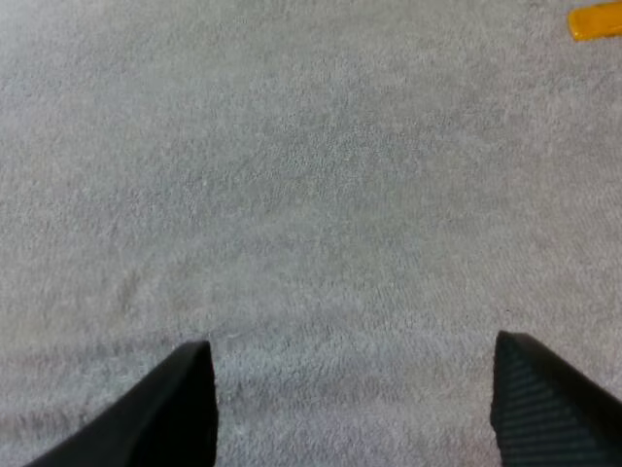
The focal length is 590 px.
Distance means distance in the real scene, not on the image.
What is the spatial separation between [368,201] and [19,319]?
0.776ft

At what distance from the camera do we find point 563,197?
31.4 centimetres

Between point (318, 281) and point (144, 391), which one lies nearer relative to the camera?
point (144, 391)

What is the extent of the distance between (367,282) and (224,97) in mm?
204

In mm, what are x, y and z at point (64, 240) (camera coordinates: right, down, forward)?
(-175, -1, 412)

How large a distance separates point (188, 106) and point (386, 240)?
0.209 metres

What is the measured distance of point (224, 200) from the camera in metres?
0.387

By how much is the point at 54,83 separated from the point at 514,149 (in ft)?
1.314

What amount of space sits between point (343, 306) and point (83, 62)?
363 millimetres

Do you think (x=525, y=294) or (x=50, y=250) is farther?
(x=50, y=250)

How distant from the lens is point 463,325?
0.292m

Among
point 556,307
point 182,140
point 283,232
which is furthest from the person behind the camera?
point 182,140

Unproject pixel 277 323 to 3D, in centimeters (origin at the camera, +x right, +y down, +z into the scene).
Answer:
(-2.2, 4.4, 32.4)

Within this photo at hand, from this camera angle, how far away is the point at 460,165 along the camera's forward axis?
1.133 ft

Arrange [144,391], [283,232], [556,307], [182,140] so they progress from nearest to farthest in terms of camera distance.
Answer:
[144,391] < [556,307] < [283,232] < [182,140]

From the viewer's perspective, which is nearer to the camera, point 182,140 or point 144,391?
point 144,391

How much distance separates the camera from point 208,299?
348 millimetres

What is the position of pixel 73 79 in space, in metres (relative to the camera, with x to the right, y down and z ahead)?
(-0.213, -0.142, 0.519)

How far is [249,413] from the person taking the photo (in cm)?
30.1

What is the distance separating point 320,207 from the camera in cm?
36.0

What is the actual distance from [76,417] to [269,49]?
0.295 meters

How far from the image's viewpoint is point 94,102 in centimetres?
49.2

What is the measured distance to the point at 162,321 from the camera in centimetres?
34.8
